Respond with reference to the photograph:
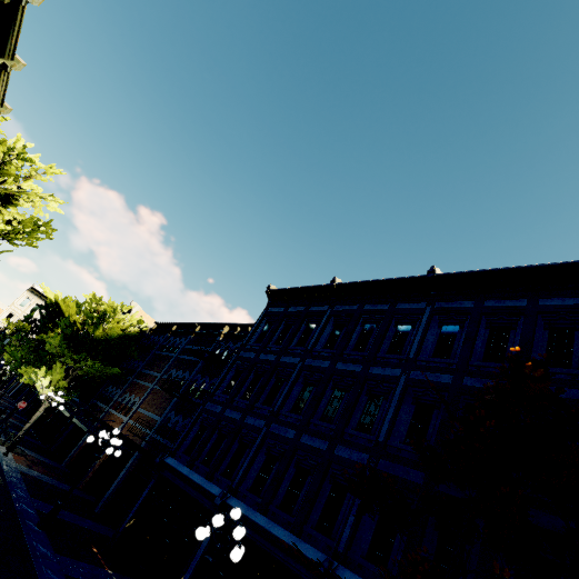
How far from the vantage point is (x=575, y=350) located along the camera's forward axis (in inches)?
350

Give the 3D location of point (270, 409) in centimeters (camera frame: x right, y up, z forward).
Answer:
(-72, -491, 1455)

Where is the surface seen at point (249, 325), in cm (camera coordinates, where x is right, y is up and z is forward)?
(-237, -219, 2200)

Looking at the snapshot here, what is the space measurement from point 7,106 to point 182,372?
18.0 metres

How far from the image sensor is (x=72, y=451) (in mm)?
25026

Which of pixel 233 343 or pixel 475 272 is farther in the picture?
pixel 233 343

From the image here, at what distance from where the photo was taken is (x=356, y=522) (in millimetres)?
9246

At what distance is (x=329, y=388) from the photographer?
13.5 m

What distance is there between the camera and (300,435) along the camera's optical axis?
12484 millimetres

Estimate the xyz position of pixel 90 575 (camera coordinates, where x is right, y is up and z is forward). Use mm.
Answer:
(-6149, -8905, 11406)

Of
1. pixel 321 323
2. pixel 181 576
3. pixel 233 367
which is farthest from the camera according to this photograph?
pixel 233 367

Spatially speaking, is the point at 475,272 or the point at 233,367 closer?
the point at 475,272

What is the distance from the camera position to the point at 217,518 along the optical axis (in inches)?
318

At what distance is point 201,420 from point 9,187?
13.0m

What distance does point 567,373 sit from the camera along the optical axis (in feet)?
28.2

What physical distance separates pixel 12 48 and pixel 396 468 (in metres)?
22.3

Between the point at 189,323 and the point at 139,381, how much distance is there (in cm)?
539

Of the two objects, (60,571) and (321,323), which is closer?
(60,571)

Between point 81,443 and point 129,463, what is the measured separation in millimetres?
7948

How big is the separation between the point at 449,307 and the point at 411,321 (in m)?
1.48

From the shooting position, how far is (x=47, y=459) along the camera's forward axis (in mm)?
23789

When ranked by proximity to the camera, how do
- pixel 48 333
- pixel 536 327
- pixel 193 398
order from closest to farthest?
pixel 536 327 → pixel 193 398 → pixel 48 333

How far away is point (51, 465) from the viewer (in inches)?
910
